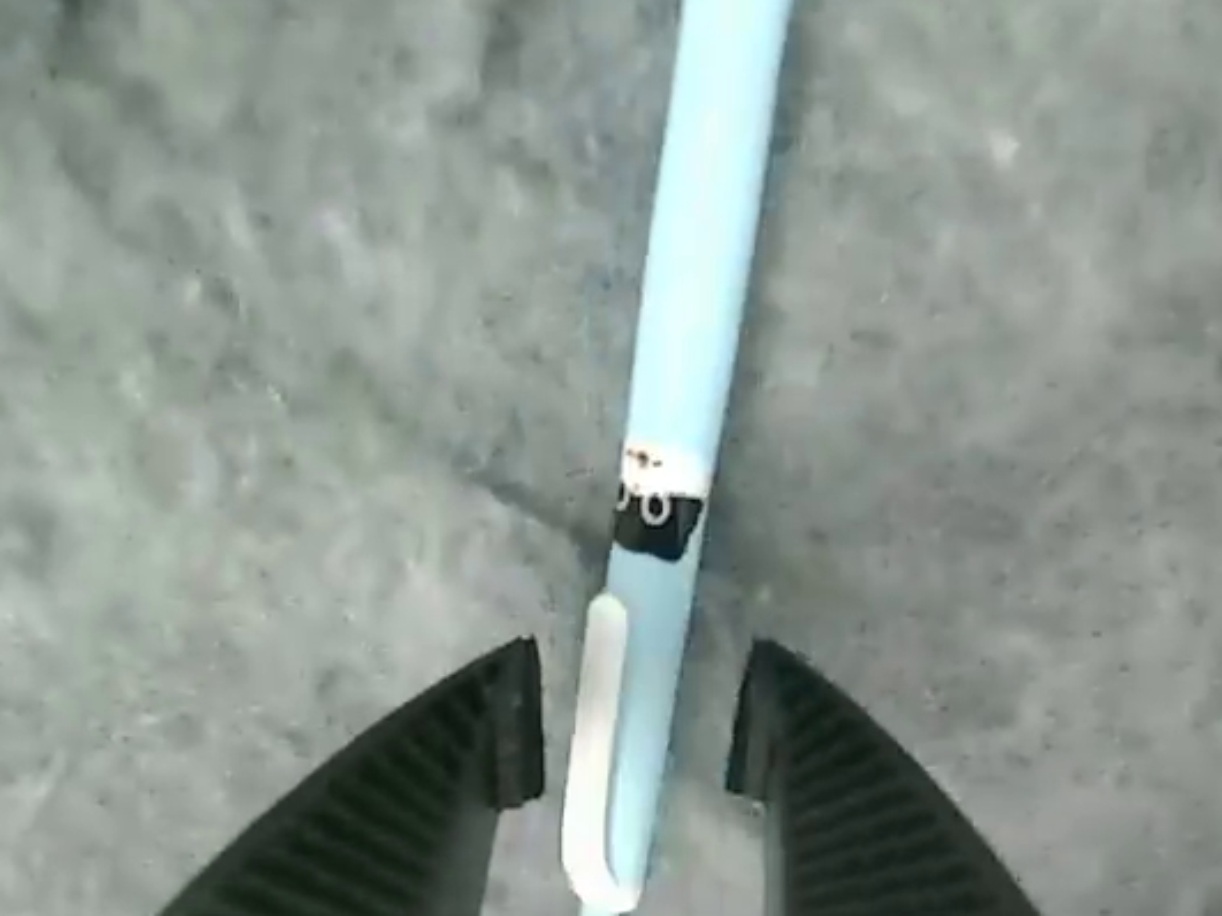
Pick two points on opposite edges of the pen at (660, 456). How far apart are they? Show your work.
Real size ≈ 1.1 cm
Edge pixels: (622, 450), (717, 465)
Size in the image = √((717 - 622)² + (465 - 450)²) = 96 px
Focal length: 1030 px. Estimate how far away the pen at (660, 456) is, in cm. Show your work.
Distance from the camera = focal length × real size / size in the image = 1030 × 1.1 / 96 = 11.8 cm
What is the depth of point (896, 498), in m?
0.13
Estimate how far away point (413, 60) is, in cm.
10.9
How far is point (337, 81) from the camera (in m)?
0.11
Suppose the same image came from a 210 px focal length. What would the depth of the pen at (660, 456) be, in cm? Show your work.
Distance from the camera = focal length × real size / size in the image = 210 × 1.1 / 96 = 2.4 cm
